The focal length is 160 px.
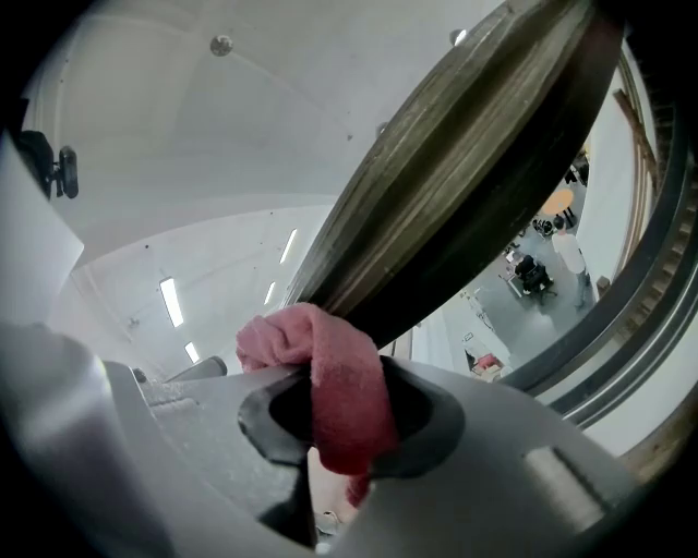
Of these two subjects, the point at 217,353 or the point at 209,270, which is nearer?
the point at 209,270

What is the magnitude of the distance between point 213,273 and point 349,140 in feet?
15.487

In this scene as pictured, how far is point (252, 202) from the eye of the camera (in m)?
1.291

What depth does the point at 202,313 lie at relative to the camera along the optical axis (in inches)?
140.66

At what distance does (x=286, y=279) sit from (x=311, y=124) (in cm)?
529.8

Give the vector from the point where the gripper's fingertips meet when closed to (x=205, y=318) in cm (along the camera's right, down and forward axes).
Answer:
(-436.7, 127.1, 369.9)

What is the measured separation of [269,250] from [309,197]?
11.439 feet

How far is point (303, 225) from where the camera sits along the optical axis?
5.143 m

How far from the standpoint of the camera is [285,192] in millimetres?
1623

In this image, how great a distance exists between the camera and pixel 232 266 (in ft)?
12.376

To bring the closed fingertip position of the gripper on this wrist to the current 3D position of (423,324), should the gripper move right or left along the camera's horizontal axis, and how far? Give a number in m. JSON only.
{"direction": "right", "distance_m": 0.683}

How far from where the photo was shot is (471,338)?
9.362ft

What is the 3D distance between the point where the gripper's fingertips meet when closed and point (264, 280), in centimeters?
679.4

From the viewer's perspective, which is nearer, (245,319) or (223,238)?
(223,238)

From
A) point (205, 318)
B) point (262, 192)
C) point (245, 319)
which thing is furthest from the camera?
point (245, 319)

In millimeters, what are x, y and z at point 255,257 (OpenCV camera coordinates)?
(-2928, -487, 4479)

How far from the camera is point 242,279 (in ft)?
14.925

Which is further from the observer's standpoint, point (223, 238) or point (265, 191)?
point (223, 238)

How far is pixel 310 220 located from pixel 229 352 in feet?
16.812

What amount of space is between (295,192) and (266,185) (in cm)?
36.9

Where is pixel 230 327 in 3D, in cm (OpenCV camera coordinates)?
(-425.4, 185.2, 476.9)

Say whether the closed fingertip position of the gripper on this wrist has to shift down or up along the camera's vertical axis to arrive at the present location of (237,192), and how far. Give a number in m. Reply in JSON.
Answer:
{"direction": "up", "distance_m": 0.723}

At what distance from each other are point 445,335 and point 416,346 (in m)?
0.285

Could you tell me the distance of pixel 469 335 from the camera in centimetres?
286.3

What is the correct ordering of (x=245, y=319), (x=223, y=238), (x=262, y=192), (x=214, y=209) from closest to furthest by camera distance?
1. (x=214, y=209)
2. (x=262, y=192)
3. (x=223, y=238)
4. (x=245, y=319)

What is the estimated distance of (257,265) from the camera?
4.833 m

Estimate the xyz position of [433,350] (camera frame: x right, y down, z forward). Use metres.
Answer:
(0.612, 0.588, 1.127)
